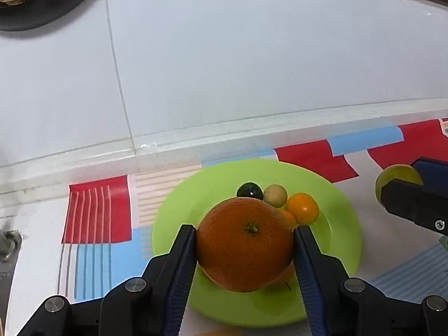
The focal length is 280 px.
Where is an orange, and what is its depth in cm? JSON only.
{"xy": [299, 204], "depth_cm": 29.5}
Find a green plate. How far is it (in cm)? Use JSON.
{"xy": [279, 305], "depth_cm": 21.9}
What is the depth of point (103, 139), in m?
0.333
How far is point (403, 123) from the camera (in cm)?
45.4
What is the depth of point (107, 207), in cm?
31.9
